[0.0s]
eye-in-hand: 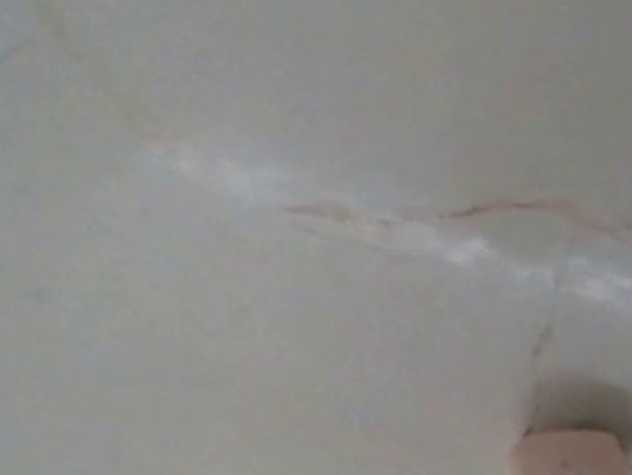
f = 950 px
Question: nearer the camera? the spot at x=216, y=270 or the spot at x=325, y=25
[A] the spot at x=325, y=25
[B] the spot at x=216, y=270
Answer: [A] the spot at x=325, y=25

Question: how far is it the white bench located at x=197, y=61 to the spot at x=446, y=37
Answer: 32 millimeters

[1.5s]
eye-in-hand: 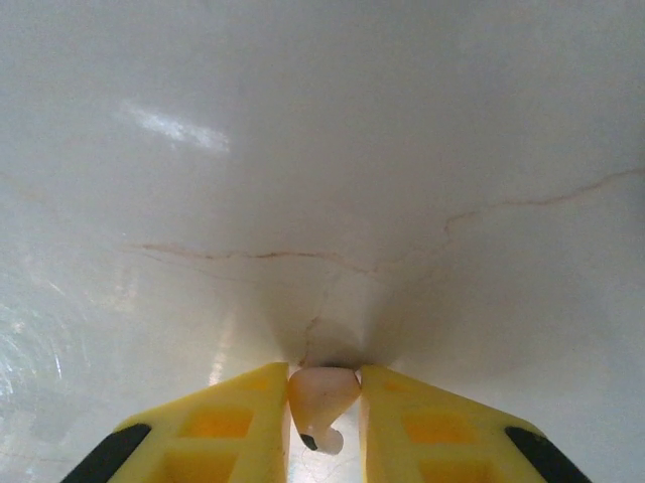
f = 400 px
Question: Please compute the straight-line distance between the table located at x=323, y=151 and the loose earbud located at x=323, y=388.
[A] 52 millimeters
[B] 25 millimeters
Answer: [A] 52 millimeters

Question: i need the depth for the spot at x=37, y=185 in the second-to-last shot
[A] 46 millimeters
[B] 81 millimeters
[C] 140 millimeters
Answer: [C] 140 millimeters

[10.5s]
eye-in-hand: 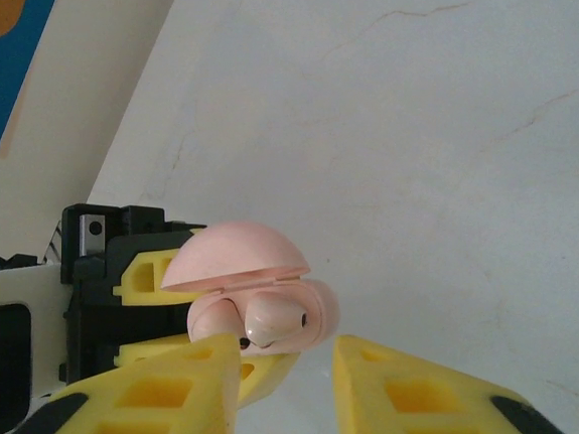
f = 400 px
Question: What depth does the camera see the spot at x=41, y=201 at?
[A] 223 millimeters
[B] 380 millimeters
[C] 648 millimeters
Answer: [C] 648 millimeters

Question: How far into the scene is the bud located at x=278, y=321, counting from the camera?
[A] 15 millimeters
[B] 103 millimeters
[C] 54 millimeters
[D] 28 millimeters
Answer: [B] 103 millimeters

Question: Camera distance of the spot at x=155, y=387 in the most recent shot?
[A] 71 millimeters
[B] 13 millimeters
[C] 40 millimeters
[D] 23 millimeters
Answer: [A] 71 millimeters

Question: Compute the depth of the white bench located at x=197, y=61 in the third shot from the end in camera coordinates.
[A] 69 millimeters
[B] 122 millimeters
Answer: [B] 122 millimeters

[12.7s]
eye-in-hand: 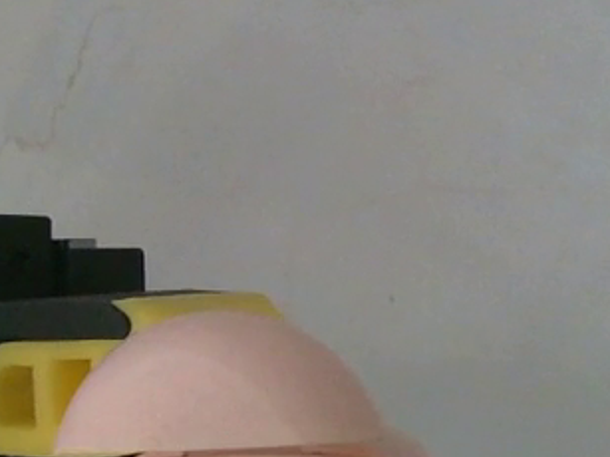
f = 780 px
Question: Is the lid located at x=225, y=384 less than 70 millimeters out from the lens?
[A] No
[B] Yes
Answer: [A] No

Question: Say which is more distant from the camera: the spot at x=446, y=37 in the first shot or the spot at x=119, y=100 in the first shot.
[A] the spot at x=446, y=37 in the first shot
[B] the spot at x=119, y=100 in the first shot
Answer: [B] the spot at x=119, y=100 in the first shot

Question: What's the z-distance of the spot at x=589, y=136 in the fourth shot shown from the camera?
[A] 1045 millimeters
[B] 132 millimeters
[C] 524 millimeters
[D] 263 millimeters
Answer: [D] 263 millimeters

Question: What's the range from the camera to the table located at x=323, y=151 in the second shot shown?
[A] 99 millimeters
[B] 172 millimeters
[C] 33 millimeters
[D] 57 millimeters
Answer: [D] 57 millimeters

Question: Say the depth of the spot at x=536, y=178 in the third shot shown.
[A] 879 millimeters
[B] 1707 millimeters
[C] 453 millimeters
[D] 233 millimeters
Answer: [D] 233 millimeters

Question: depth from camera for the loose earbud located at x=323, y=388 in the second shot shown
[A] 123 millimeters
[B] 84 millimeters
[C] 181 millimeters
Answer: [B] 84 millimeters

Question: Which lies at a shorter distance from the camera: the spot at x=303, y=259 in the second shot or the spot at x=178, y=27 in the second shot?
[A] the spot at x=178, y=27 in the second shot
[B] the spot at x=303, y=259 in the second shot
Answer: [A] the spot at x=178, y=27 in the second shot

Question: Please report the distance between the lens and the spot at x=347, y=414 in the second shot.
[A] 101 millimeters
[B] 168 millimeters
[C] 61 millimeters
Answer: [A] 101 millimeters

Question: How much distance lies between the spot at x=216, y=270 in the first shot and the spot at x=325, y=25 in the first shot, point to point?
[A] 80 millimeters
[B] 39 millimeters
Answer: [B] 39 millimeters

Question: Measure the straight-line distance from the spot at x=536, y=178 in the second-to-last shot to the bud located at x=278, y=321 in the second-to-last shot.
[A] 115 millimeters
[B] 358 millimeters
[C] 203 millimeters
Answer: [C] 203 millimeters

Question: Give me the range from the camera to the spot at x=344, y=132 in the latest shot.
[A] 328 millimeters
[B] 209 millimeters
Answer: [A] 328 millimeters

